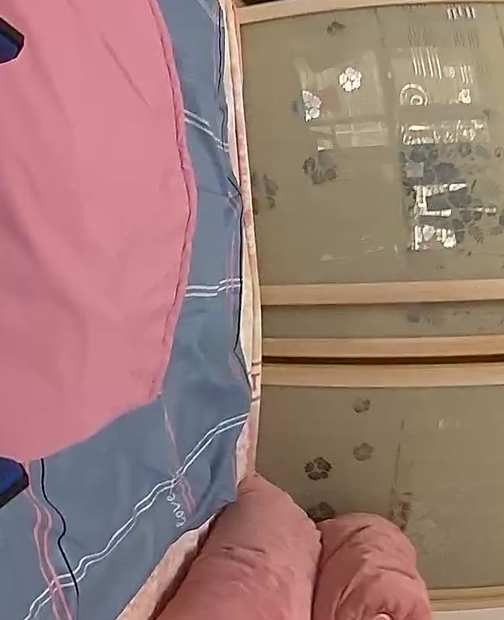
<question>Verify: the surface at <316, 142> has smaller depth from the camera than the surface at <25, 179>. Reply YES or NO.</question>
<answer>NO</answer>
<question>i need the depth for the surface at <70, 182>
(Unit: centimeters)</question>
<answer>Looks like 31.0 cm.</answer>
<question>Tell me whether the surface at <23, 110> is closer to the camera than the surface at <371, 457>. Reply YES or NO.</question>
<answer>YES</answer>
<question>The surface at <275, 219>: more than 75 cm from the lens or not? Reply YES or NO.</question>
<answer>YES</answer>
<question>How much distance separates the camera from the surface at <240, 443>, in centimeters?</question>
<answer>110.7 cm from the camera.</answer>
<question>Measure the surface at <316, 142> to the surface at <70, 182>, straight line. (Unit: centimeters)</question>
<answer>That's roughly 98.5 cm.</answer>
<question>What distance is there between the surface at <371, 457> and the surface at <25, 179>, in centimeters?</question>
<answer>125.3 cm</answer>
